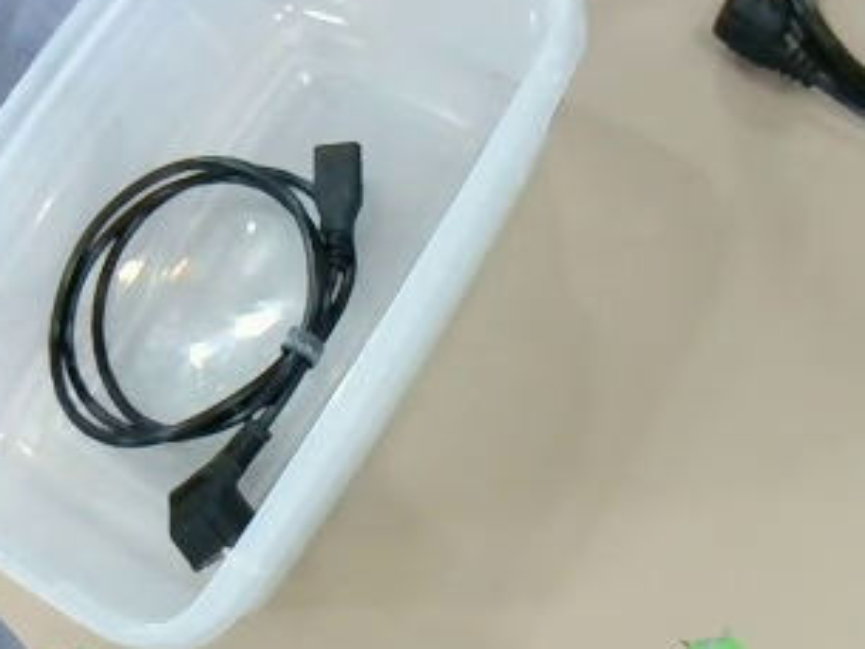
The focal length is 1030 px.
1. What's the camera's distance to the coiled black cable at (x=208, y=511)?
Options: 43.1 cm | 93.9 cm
43.1 cm
